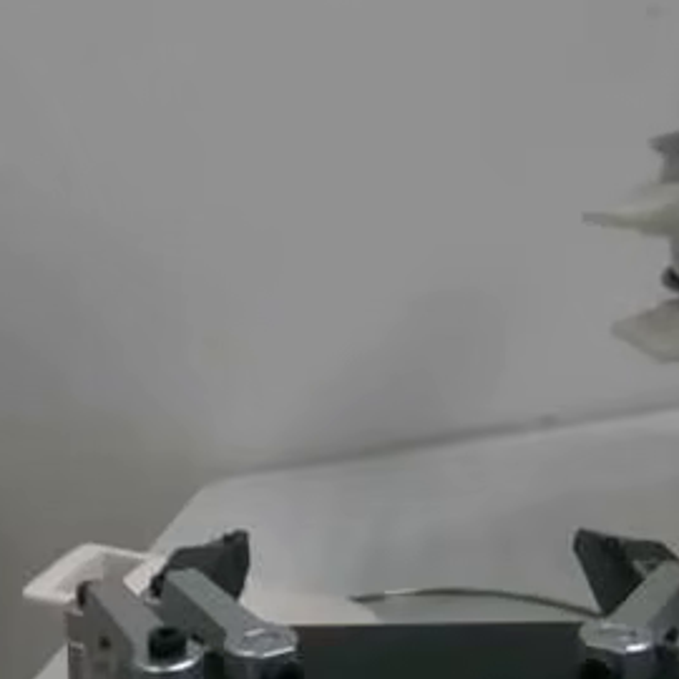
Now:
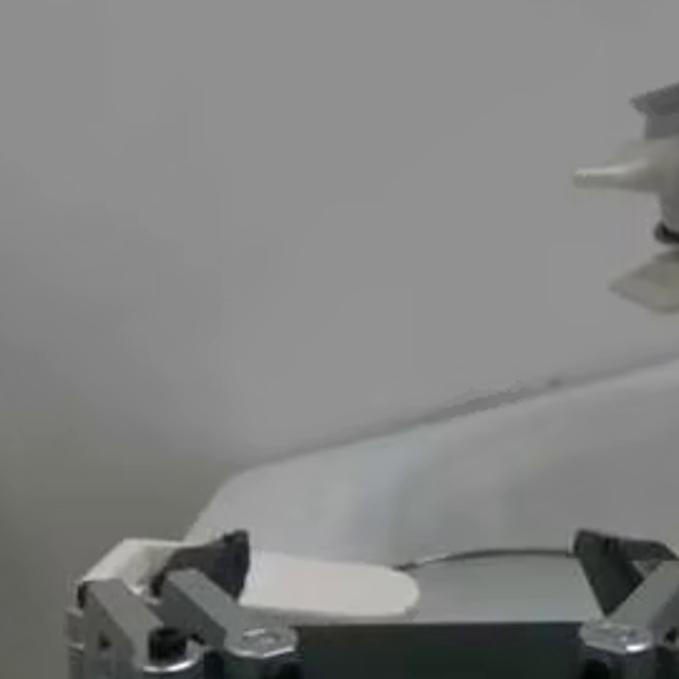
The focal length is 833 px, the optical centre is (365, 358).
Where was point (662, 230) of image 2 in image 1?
[671, 275]
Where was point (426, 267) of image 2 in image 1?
[427, 292]
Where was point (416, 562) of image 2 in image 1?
[383, 592]
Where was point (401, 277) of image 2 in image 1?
[400, 300]
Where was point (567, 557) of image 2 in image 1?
[542, 604]
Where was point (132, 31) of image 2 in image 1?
[152, 25]
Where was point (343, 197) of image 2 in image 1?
[349, 213]
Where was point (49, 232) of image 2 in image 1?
[48, 220]
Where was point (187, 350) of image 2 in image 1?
[177, 353]
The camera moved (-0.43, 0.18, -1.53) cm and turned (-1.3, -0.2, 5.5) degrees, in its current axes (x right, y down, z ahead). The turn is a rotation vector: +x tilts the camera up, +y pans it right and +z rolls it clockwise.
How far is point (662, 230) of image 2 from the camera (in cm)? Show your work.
Match in image 1: (671, 275)
Lens distortion: small
With the camera's turn undone = (671, 275) rotated by (1.3, 0.2, -5.5) degrees = (665, 227)
Parallax in x = 665 - 662 = 3 px, too small to triangulate
Estimated depth ≈ 42.8 cm
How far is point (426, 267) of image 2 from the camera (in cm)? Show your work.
Match in image 1: (427, 292)
Lens distortion: small
With the camera's turn undone = (427, 292) rotated by (1.3, 0.2, -5.5) degrees = (423, 267)
Parallax in x = 423 - 426 = -3 px, too small to triangulate
Estimated depth ≈ 75.3 cm
